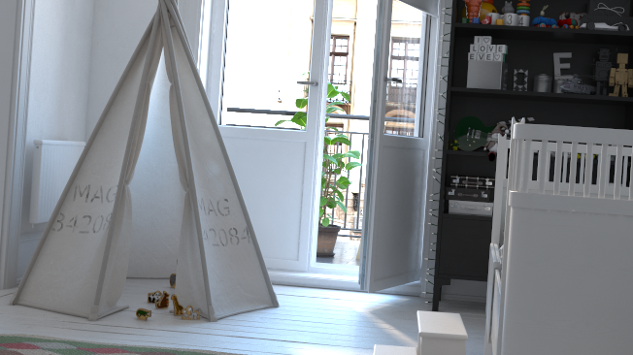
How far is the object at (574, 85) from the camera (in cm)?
418.0
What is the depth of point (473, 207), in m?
4.234
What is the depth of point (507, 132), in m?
4.299
